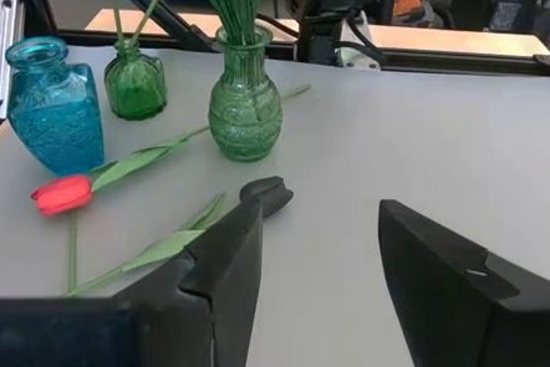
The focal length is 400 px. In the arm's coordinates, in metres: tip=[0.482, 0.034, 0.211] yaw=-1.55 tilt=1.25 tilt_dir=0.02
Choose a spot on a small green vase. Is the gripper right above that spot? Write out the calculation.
Small green vase: at (136, 82)
Going straight down, the gripper lands: below the image
Error right in the image ≈ -0.174 m
Error up in the image ≈ 0.311 m
Image right, in the arm's axes = (cos(yaw), sin(yaw)) = (cos(-1.55), sin(-1.55)) = (0.021, -1.000)
Image up, in the arm's axes = (-sin(yaw), cos(yaw)) = (1.000, 0.021)
Move = error right * image right + error up * image up = -0.174 * (0.021, -1.000) + 0.311 * (1.000, 0.021) = (0.307, 0.181) m
Target = tip + move = (0.482, 0.034) + (0.307, 0.181) = (0.789, 0.215) m
Distance to move = sqrt(0.307^2 + 0.181^2) = 0.356 m
Lined up (within 0.02 m)? 0.356 >= 0.02, so no
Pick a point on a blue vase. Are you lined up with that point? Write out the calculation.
Blue vase: at (55, 101)
Going straight down, the gripper lands: below the image
Error right in the image ≈ -0.201 m
Error up in the image ≈ 0.207 m
Image right, in the arm's axes = (cos(yaw), sin(yaw)) = (cos(-1.55), sin(-1.55)) = (0.021, -1.000)
Image up, in the arm's axes = (-sin(yaw), cos(yaw)) = (1.000, 0.021)
Move = error right * image right + error up * image up = -0.201 * (0.021, -1.000) + 0.207 * (1.000, 0.021) = (0.203, 0.205) m
Target = tip + move = (0.482, 0.034) + (0.203, 0.205) = (0.685, 0.239) m
Distance to move = sqrt(0.203^2 + 0.205^2) = 0.289 m
Lined up (within 0.02 m)? 0.289 >= 0.02, so no
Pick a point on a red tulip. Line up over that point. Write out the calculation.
Red tulip: at (61, 193)
Going straight down, the gripper lands: below the image
Error right in the image ≈ -0.199 m
Error up in the image ≈ 0.163 m
Image right, in the arm's axes = (cos(yaw), sin(yaw)) = (cos(-1.55), sin(-1.55)) = (0.021, -1.000)
Image up, in the arm's axes = (-sin(yaw), cos(yaw)) = (1.000, 0.021)
Move = error right * image right + error up * image up = -0.199 * (0.021, -1.000) + 0.163 * (1.000, 0.021) = (0.159, 0.202) m
Target = tip + move = (0.482, 0.034) + (0.159, 0.202) = (0.641, 0.236) m
Distance to move = sqrt(0.159^2 + 0.202^2) = 0.257 m
Already lined up (within 0.02 m)? 0.257 >= 0.02, so no
